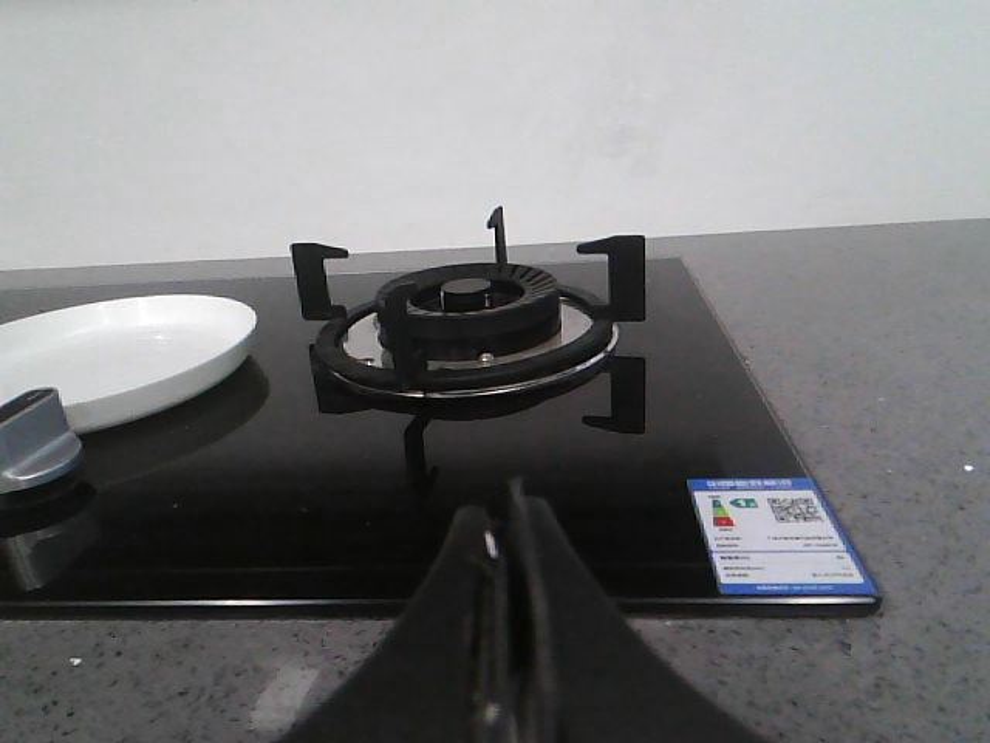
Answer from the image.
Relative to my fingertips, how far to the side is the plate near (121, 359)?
Something like 22.7 cm left.
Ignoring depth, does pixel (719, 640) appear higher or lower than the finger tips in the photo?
Pixel (719, 640) is lower in the photo.
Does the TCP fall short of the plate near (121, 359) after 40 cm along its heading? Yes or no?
No.
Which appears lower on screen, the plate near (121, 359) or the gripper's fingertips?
In the picture, the gripper's fingertips appear lower than the plate near (121, 359).
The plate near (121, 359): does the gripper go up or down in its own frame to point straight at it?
Move down.
